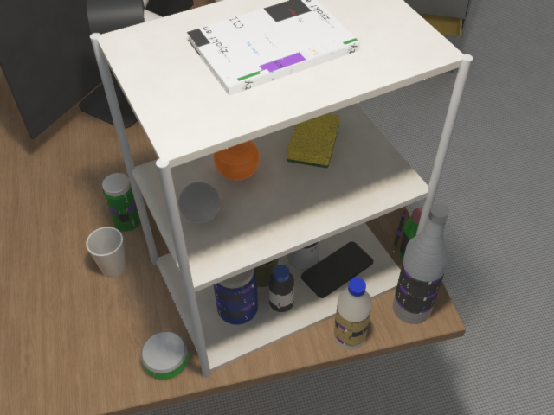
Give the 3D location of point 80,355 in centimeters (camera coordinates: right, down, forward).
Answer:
(-37.1, 28.0, 121.2)

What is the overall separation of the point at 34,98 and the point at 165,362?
2.153ft

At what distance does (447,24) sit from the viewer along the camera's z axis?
9.174ft

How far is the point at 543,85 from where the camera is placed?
282.0cm

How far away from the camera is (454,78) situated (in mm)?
2856

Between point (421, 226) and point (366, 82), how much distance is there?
1.282 feet

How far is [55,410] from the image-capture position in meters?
1.144

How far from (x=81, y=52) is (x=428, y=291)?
3.064ft

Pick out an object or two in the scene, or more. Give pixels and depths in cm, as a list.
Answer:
- jar (120, 201): 132.2 cm
- ball (199, 202): 99.9 cm

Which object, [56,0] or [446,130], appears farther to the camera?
[56,0]

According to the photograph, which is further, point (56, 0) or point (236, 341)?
point (56, 0)

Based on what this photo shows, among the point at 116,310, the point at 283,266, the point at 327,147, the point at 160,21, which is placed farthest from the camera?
the point at 116,310

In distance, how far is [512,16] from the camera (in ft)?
10.349

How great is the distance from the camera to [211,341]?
1.215 metres

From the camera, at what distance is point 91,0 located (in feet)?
3.697

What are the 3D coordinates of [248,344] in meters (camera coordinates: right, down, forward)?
(-0.053, 0.258, 1.210)

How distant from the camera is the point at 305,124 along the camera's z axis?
1159 mm

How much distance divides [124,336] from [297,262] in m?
0.367
